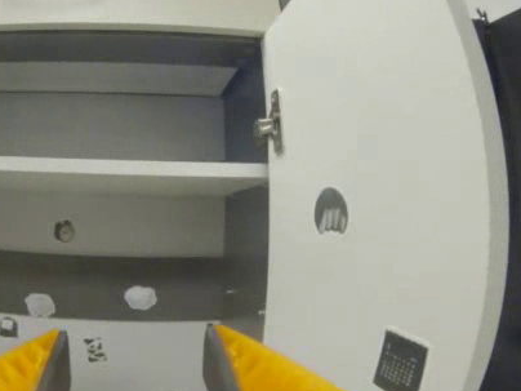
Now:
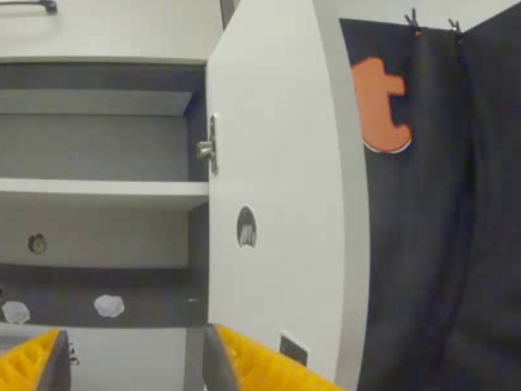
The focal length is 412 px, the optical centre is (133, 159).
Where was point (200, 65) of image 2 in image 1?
[256, 37]
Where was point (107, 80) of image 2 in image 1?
[153, 53]
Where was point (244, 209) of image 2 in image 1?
[327, 191]
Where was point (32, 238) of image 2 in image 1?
[59, 224]
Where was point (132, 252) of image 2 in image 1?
[166, 240]
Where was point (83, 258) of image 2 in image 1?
[113, 246]
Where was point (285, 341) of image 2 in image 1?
[393, 337]
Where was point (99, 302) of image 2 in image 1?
[130, 294]
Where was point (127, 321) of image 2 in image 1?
[159, 315]
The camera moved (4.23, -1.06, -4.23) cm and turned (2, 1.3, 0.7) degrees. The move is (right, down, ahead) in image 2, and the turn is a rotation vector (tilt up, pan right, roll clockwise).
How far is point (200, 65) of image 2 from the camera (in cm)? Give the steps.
Same point in image 1: (256, 37)
Lens distortion: too large to triangulate
Depth by eye ≈ 44.8 cm
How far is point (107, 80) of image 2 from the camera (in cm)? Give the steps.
Same point in image 1: (153, 53)
Lens distortion: too large to triangulate
Depth by eye ≈ 49.2 cm
